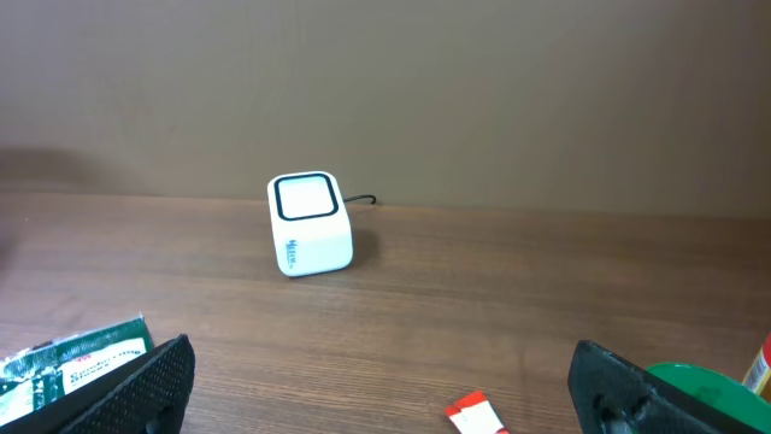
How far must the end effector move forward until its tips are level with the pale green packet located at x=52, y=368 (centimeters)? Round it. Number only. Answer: 17
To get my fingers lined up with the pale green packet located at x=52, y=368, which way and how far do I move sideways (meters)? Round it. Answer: 0.27 left
